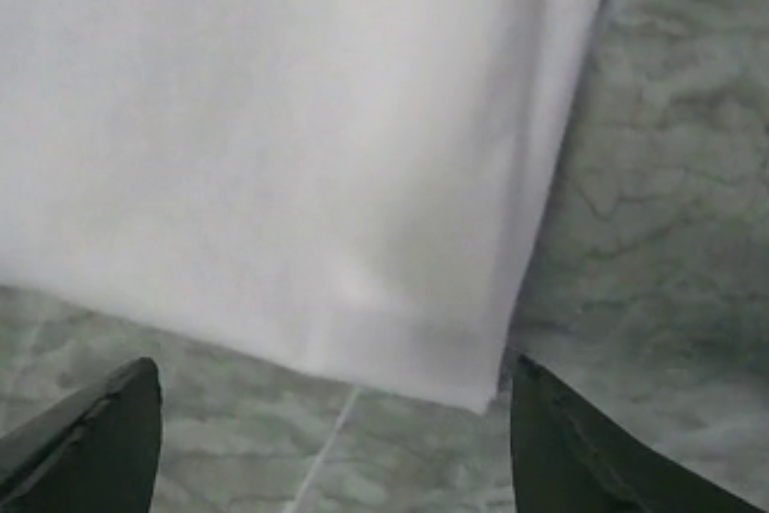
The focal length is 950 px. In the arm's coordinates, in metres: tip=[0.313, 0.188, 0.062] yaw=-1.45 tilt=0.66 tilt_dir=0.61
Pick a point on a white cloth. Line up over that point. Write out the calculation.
White cloth: pixel (156, 10)
Spot straight below the gripper: (405, 309)
Gap right in the picture ≈ -0.050 m
Gap up in the picture ≈ 0.055 m
Picture right, in the arm's axes = (cos(yaw), sin(yaw)) = (cos(-1.45), sin(-1.45)) = (0.121, -0.993)
Picture up, in the arm's axes = (-sin(yaw), cos(yaw)) = (0.993, 0.121)
Move = gap right × picture right + gap up × picture up = -0.050 × (0.121, -0.993) + 0.055 × (0.993, 0.121) = (0.049, 0.056) m
New position = tip + move = (0.313, 0.188) + (0.049, 0.056) = (0.362, 0.244) m
Length of the move = √(0.049² + 0.056²) = 0.074 m
Lined up before the move (within 0.02 m)? 0.074 ≥ 0.02, so no
